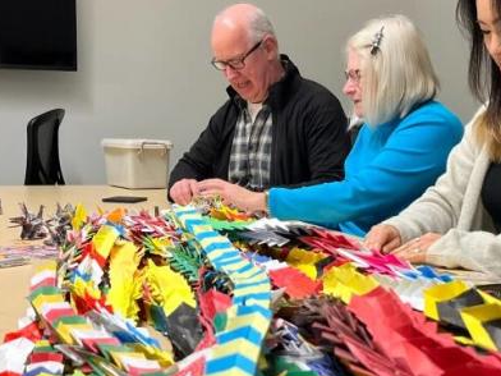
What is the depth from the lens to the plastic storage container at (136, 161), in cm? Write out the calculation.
Edge pixels: (104, 164), (170, 164)
Real span across the line of sight ≈ 29.0 cm
Span in the image = 170 − 104 = 66 px
Focal length ≈ 890 px
Depth = focal length × real span / span in the image = 890 × 29.0 / 66 = 391.1 cm
